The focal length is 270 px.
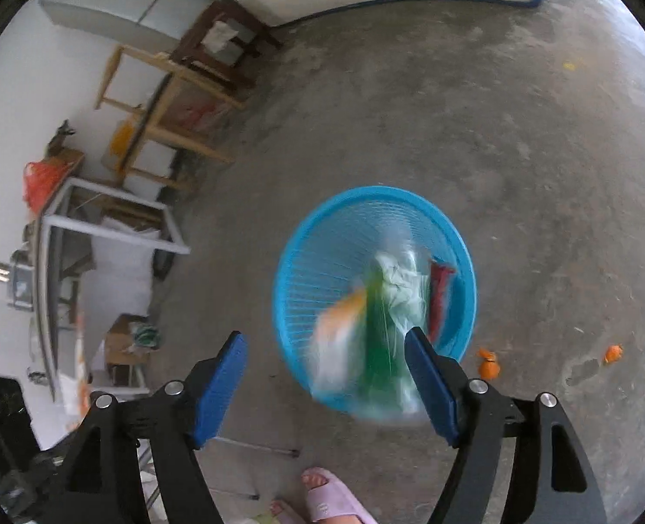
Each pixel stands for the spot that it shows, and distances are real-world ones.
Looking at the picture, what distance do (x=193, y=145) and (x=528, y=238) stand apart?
1.044 meters

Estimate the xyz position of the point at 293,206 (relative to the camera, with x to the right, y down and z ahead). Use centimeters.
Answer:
(-7.5, -14.5, 68.7)

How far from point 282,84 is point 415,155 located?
2.340 ft

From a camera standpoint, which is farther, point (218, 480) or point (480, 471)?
point (218, 480)

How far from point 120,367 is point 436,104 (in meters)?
2.486

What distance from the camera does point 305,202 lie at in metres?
0.662

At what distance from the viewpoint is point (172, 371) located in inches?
42.02

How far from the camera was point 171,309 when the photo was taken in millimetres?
1146

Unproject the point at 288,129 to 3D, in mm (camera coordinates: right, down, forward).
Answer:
(-110, -425, 779)

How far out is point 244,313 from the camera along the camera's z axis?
752 mm

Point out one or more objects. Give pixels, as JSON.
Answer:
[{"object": "falling green bottle", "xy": [381, 328]}]

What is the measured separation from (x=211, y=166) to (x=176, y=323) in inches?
29.43

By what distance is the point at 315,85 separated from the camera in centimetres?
74.4

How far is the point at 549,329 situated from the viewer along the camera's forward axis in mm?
287

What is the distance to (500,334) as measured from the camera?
339 millimetres

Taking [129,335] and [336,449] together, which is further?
[129,335]

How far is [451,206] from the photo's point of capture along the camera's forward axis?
426 millimetres

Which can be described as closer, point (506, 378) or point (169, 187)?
point (506, 378)
